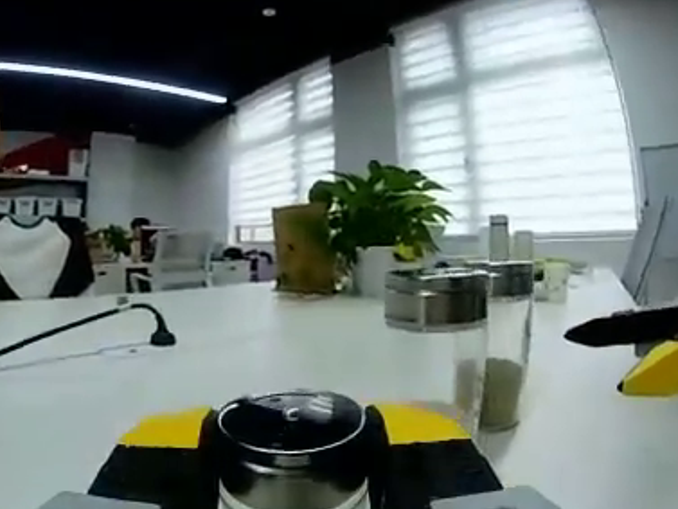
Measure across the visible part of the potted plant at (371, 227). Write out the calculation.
Physical size ~ 30.3 cm
Endpoints: (331, 247), (434, 196)
Size in pixels = sqrt((434 - 331)**2 + (247 - 196)**2) = 115 px
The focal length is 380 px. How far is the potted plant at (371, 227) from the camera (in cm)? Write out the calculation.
Distance = focal length * physical size / size in pixels = 380 * 30.3 / 115 = 100.1 cm
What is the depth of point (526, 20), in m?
1.87
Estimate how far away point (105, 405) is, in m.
0.27
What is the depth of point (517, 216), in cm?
206.8
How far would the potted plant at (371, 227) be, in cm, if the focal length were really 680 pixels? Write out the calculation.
Distance = focal length * physical size / size in pixels = 680 * 30.3 / 115 = 179.2 cm
